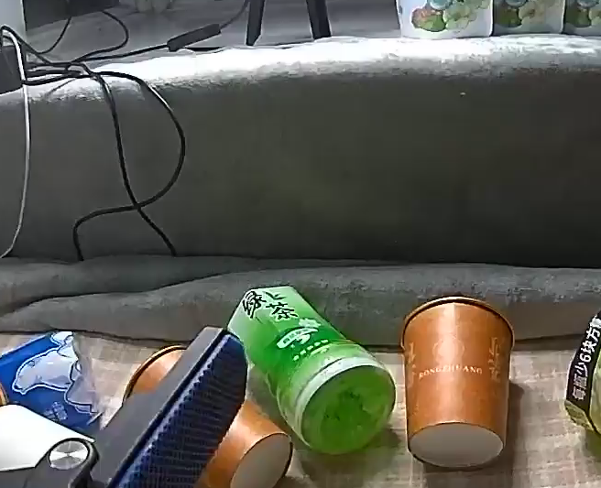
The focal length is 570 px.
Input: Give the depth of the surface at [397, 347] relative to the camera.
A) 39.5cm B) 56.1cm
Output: A
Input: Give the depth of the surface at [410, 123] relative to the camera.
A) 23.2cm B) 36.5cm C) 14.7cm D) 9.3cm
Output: B
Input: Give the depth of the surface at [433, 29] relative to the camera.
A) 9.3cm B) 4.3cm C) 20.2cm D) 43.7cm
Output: D
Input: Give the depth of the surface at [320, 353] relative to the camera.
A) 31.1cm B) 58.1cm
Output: A
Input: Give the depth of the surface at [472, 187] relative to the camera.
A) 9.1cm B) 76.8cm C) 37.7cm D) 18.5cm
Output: C
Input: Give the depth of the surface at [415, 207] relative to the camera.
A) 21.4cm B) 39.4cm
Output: B
